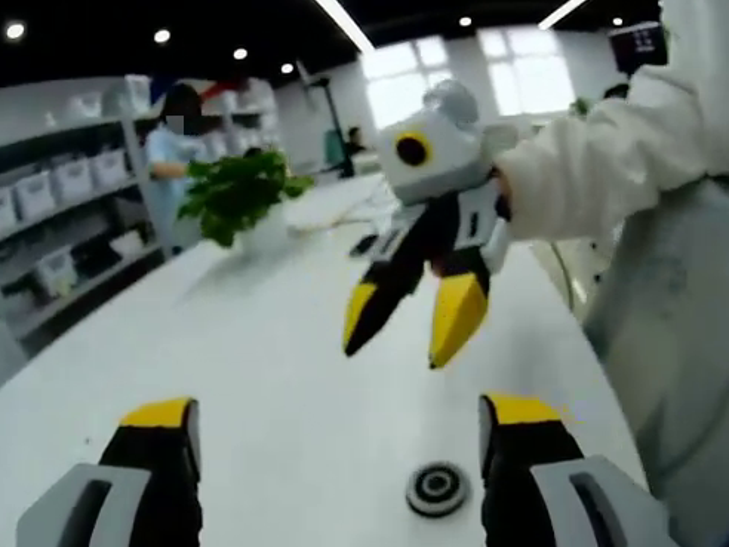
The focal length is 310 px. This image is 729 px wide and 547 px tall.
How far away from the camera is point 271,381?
346 mm

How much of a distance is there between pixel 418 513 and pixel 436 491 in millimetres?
25

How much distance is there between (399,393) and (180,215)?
2.184 ft

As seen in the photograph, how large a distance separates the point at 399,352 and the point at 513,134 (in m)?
0.84

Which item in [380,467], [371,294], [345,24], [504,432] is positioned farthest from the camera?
[345,24]

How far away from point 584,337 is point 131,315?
3.020ft

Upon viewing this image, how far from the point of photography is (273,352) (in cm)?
40.2

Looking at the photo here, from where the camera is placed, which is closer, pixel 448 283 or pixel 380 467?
pixel 448 283

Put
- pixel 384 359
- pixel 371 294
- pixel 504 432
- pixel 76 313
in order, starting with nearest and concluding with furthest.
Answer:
pixel 504 432, pixel 371 294, pixel 384 359, pixel 76 313

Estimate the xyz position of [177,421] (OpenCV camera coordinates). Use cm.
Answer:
(-5.9, 5.0, 8.1)

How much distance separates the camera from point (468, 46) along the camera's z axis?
3.93 metres

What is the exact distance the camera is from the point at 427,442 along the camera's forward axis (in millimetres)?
231

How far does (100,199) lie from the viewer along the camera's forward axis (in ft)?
6.32

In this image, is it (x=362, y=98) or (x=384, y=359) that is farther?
(x=362, y=98)

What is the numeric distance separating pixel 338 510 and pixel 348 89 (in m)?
5.53

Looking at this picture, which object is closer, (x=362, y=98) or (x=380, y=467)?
(x=380, y=467)

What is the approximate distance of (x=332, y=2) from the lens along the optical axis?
2337 mm

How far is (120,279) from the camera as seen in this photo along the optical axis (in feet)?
6.71

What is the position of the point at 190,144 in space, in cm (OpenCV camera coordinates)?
(-94.4, -70.3, 142.7)

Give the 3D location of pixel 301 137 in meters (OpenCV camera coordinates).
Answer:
(-1.023, -2.274, 4.827)

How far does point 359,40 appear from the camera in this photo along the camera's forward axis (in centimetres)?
369.9

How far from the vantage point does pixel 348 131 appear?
4.49 m

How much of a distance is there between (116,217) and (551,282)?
9.941ft
